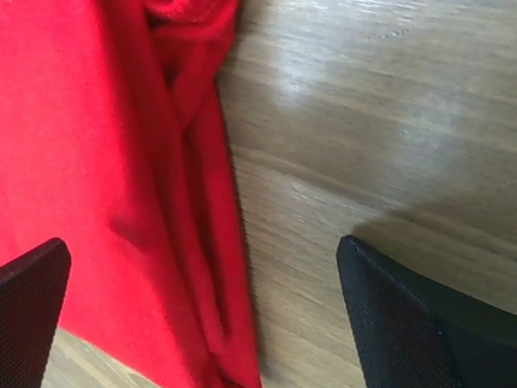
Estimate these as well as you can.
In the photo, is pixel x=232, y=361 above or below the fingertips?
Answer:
below
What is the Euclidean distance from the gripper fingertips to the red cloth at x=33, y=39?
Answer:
8.7 centimeters
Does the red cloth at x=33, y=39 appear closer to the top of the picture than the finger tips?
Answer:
yes
